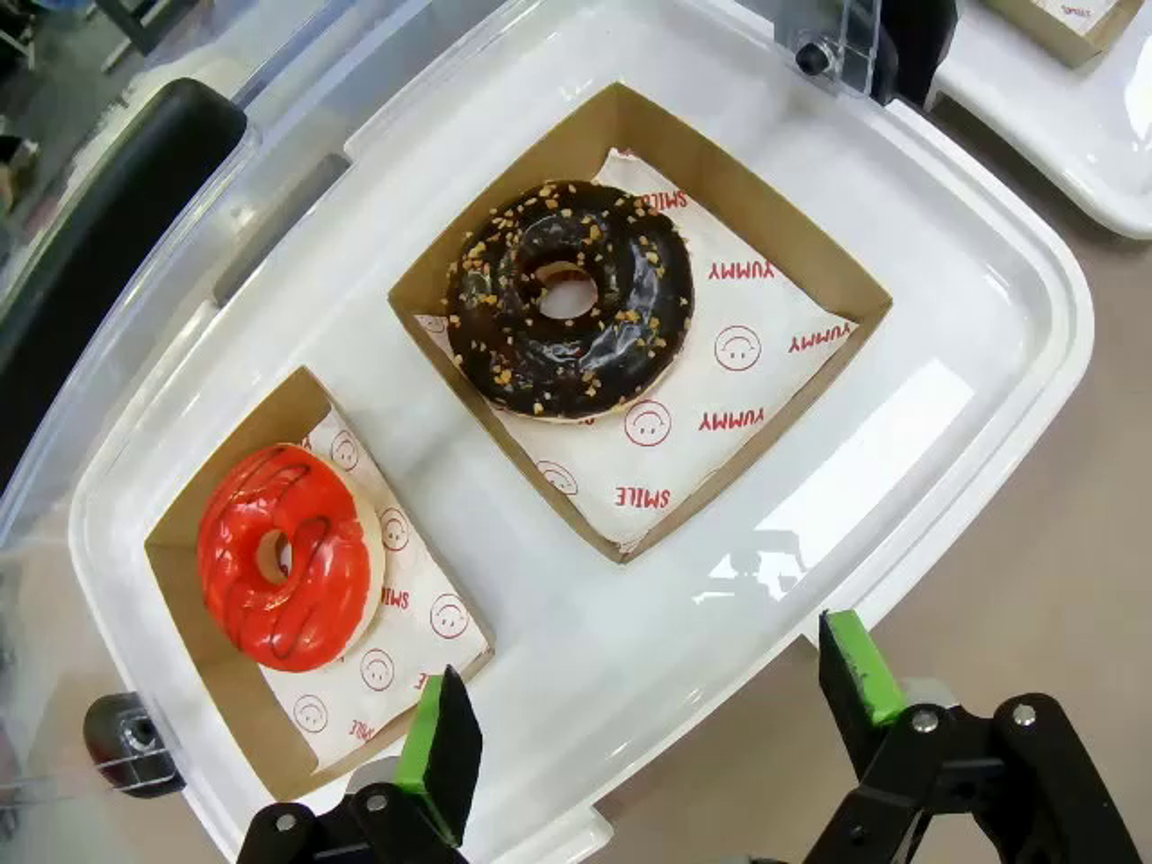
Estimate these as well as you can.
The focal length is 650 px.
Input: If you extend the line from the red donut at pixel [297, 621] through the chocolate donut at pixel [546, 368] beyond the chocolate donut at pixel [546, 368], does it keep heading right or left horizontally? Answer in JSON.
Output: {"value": "right"}
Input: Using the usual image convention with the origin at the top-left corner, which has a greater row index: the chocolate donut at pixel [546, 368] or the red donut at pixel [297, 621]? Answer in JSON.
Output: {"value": "the red donut"}
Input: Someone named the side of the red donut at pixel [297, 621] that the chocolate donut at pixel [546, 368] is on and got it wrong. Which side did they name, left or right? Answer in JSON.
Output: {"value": "left"}
